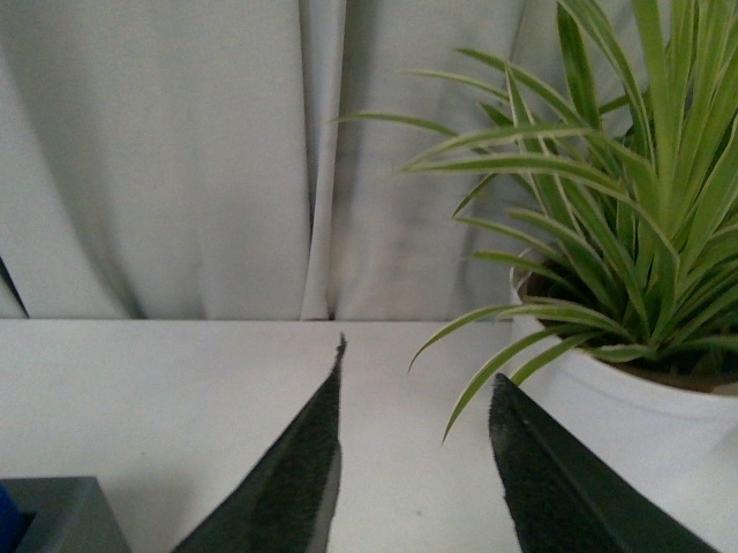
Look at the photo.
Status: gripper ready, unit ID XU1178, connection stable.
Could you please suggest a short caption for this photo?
Potted plant beside a pale curtain
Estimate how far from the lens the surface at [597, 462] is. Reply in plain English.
The camera is separated from the surface at [597, 462] by 7.2 centimeters.
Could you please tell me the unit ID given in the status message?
The unit ID is XU1178.
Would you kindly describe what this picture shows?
Two dark gripper fingers reach over a white surface with a leafy green plant in a white pot on the right, a grey box-like object at the lower left, and a pale curtain behind.
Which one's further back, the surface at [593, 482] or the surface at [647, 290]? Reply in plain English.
When the surface at [593, 482] and the surface at [647, 290] are compared by camera distance, the farther is the surface at [647, 290].
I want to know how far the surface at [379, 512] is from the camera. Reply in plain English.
The distance from the camera to the surface at [379, 512] is 32.5 centimeters.
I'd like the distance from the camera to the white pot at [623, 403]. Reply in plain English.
By my estimate, the white pot at [623, 403] is 27.1 centimeters from the camera.
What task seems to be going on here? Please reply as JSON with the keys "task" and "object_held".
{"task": "unclear; the open gripper is over a white surface near a potted plant", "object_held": null}
